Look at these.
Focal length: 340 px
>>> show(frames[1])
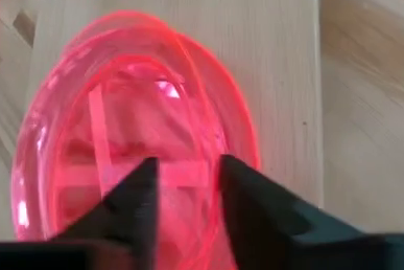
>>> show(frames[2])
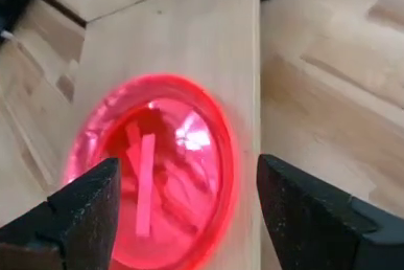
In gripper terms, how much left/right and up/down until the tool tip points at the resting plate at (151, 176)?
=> 1.5 cm left, then 7.5 cm down.
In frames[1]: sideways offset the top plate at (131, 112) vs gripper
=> 2.5 cm left.
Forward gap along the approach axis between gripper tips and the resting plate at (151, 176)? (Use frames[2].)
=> 12.1 cm.
